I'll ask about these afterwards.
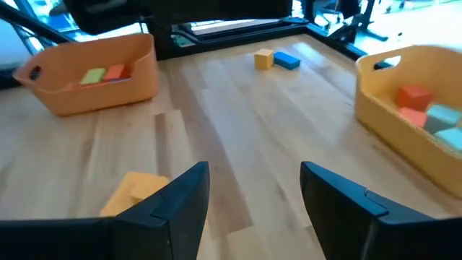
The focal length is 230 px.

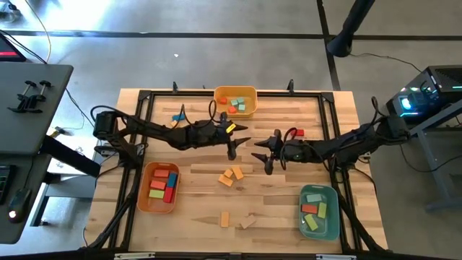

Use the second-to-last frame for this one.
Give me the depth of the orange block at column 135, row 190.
9.2 inches.
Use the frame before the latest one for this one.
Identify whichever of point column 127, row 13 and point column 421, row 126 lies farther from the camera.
Point column 421, row 126.
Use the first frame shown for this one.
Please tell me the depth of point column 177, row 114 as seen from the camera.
15.0 inches.
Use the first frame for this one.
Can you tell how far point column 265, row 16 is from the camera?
3.5 inches.
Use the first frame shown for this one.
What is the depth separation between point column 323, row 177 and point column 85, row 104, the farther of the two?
11.7 inches.
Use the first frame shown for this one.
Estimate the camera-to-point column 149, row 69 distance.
15.2 inches.
